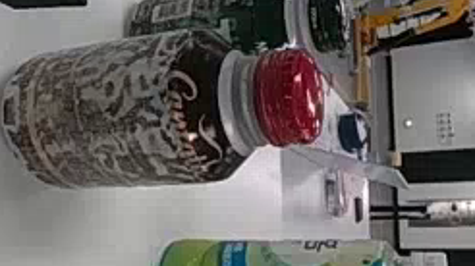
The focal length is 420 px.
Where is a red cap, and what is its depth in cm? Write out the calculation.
Position in the image: (288, 76)
Edges: (289, 51), (289, 143)
Size in pixels = 143 - 51 = 92 px
True size ~ 3.6 cm
Depth = focal length * true size / size in pixels = 420 * 3.6 / 92 = 16.4 cm
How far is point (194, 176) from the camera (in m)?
0.17
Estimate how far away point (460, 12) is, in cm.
557.2
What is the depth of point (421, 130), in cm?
807.6
